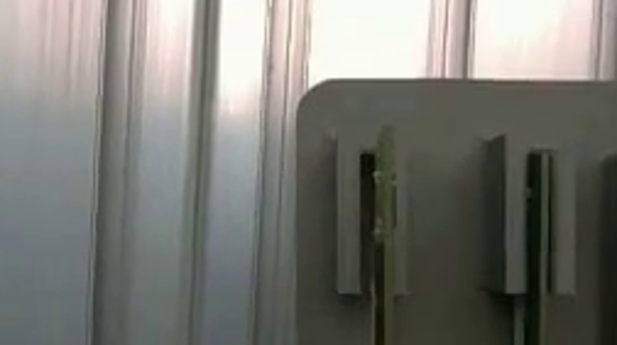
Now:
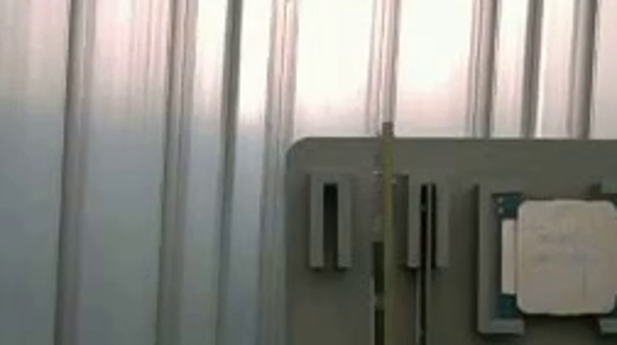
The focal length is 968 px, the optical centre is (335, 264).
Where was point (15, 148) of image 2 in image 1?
out of view
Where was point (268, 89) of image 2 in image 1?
[269, 8]
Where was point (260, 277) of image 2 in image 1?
[257, 309]
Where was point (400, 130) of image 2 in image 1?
[483, 70]
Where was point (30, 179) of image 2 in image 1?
out of view
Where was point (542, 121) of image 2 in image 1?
out of view
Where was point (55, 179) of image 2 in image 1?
out of view
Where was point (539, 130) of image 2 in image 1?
out of view
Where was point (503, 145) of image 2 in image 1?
out of view
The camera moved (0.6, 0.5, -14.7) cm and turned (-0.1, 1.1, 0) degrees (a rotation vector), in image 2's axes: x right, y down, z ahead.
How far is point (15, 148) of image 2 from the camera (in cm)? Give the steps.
In image 1: out of view, so can't triangulate
Depth by eye ≈ 37.7 cm
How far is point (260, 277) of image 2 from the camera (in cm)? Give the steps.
In image 1: (257, 309)
Lens distortion: small
Corrected for the turn = (257, 309) rotated by (0.1, -1.1, 0) degrees = (238, 307)
Disparity in y = 307 - 277 = 30 px
Pixels from centre = 307 - 264 = 43 px
Depth = (focal length * move down - pixels from centre * move ahead) / disparity = (968 * 0.5 - 43 * (-14.7)) / 30 = (484 - (-632.1)) / 30 = 1116.1 / 30 = 37.2 cm
